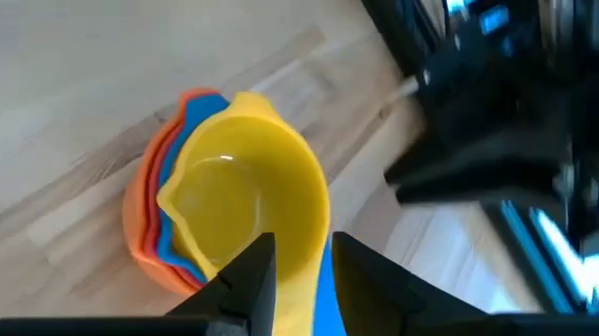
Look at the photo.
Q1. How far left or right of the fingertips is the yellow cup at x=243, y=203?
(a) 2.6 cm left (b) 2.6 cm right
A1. a

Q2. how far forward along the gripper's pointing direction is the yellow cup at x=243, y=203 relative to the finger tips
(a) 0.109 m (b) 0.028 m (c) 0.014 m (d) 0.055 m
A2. d

